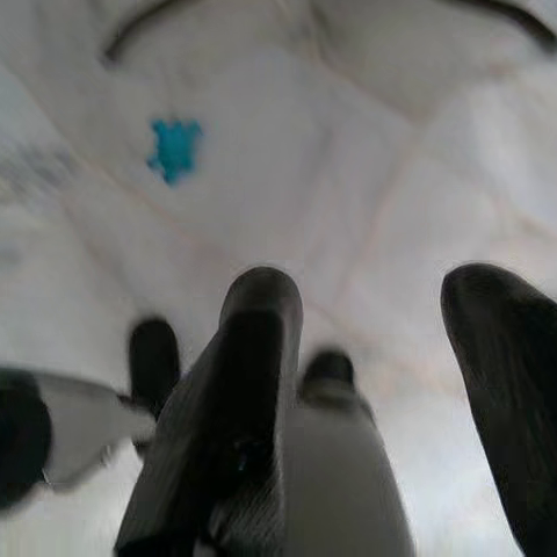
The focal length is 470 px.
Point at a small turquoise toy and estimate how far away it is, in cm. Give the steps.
Position in the image: (173, 159)
Edge pixels: (171, 185), (177, 120)
Size in the image = sqrt((177 - 171)^2 + (185 - 120)^2) = 65 px
Actual size: about 9.2 cm
Depth = focal length * actual size / size in the image = 470 * 9.2 / 65 = 66.5 cm
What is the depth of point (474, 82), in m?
0.639
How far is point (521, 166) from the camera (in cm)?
62.9
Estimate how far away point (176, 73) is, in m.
0.675
